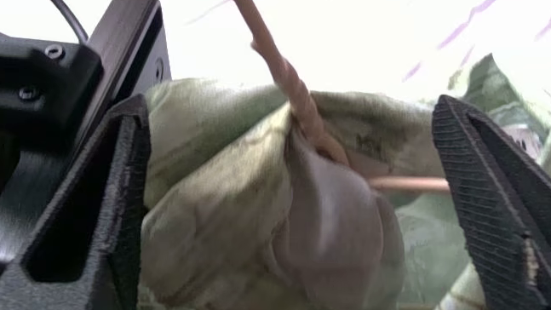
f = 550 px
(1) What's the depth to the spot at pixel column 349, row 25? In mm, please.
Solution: About 563 mm.
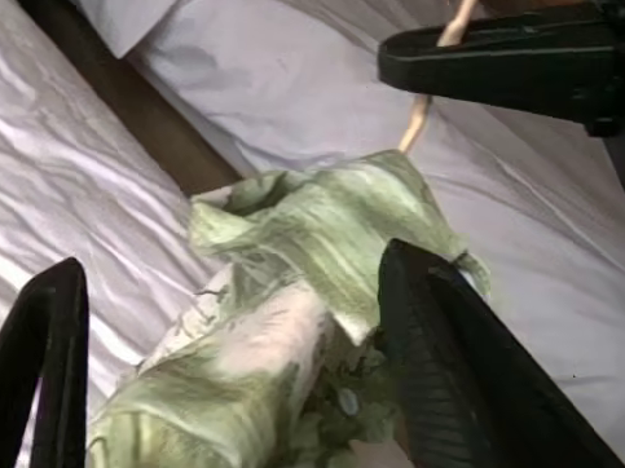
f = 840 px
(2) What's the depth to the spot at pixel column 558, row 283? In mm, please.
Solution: About 1362 mm.
